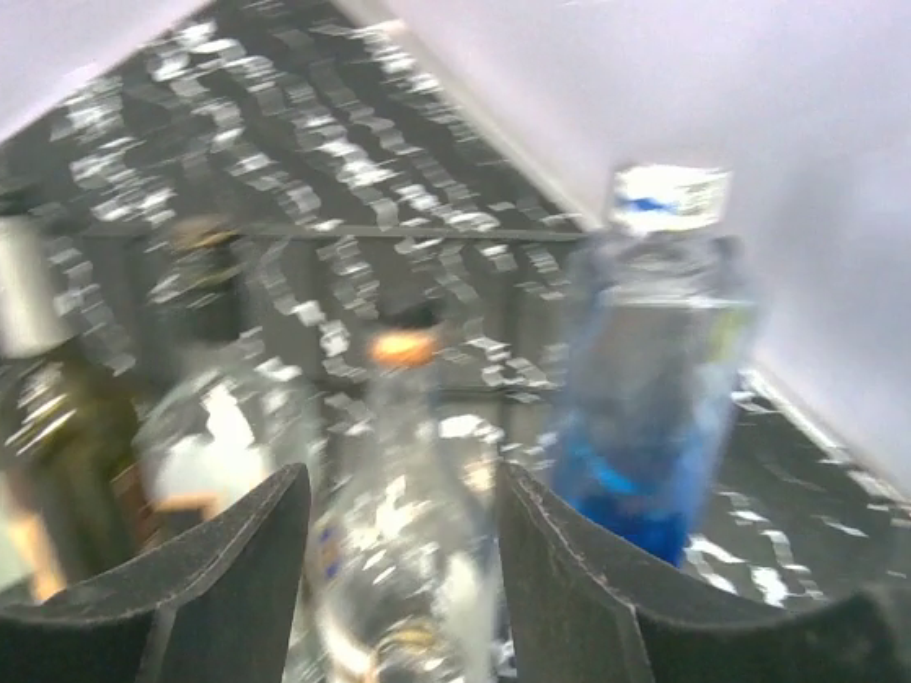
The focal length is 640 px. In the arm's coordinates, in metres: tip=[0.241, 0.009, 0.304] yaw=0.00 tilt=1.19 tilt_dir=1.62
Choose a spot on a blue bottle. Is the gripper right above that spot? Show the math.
Blue bottle: at (651, 408)
Spot straight below the gripper: (443, 544)
Error right in the image ≈ 0.079 m
Error up in the image ≈ 0.041 m
Image right, in the arm's axes = (cos(yaw), sin(yaw)) = (cos(0.00), sin(0.00)) = (1.000, 0.000)
Image up, in the arm's axes = (-sin(yaw), cos(yaw)) = (0.000, 1.000)
Move = error right × image right + error up × image up = 0.079 × (1.000, 0.000) + 0.041 × (0.000, 1.000) = (0.079, 0.041) m
Target = tip + move = (0.241, 0.009) + (0.079, 0.041) = (0.320, 0.050) m
Length of the move = √(0.079² + 0.041²) = 0.089 m
Lined up (within 0.02 m)? 0.089 ≥ 0.02, so no
